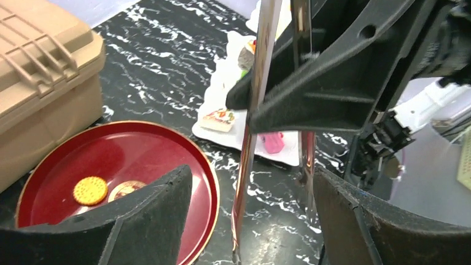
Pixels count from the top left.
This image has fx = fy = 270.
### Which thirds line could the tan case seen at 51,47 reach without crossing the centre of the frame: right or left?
left

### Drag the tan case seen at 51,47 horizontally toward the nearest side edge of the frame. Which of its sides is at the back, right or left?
right

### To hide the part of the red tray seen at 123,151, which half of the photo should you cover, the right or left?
left

